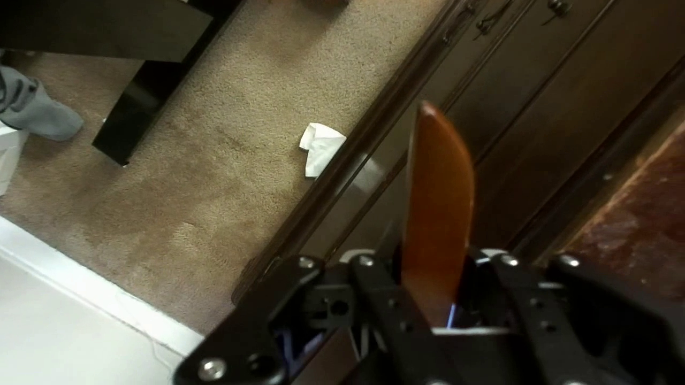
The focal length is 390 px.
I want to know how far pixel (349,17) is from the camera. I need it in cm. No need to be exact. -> 89cm
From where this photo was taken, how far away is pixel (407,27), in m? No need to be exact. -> 0.90m
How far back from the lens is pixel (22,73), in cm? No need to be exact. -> 90cm
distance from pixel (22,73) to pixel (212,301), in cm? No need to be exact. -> 71cm
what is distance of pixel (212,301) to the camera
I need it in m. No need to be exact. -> 1.09m
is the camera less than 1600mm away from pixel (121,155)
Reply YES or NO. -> YES
